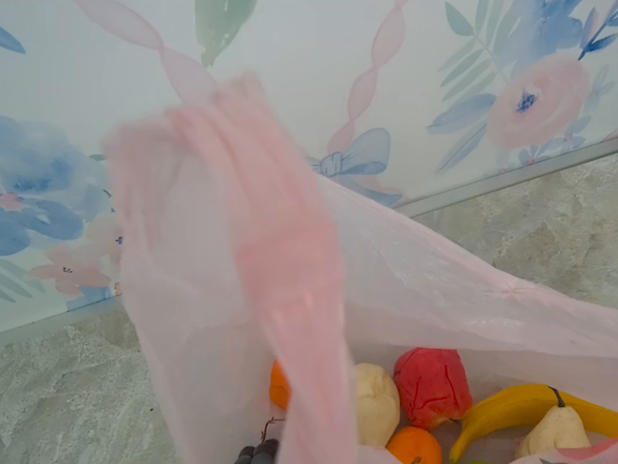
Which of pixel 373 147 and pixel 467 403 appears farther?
pixel 373 147

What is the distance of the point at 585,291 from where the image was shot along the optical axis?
0.429 metres

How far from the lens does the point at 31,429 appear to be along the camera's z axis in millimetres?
437

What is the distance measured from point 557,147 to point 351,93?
0.338m

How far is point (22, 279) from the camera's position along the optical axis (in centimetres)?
49.1

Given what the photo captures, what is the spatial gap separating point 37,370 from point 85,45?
314mm

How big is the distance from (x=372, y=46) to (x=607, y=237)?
0.347 meters

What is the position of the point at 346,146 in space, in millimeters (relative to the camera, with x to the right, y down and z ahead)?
(46, -88, 482)

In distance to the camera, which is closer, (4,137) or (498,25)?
(4,137)

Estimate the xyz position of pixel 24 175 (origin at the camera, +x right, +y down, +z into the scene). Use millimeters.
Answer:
(-245, -44, 416)

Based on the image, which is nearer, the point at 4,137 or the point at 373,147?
the point at 4,137

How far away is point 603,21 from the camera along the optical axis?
1.475ft

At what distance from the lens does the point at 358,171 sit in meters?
0.510

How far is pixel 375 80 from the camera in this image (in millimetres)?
436

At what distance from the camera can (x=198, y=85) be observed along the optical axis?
15.68 inches

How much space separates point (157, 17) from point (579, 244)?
480 mm

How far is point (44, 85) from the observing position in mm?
371

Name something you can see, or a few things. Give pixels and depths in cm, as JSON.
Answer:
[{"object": "red fruit", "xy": [432, 386], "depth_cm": 34.0}, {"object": "fake fruits", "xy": [426, 424], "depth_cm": 34.4}, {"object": "banana", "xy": [510, 405], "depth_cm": 33.8}, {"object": "pale pear", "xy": [375, 405], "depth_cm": 33.3}]
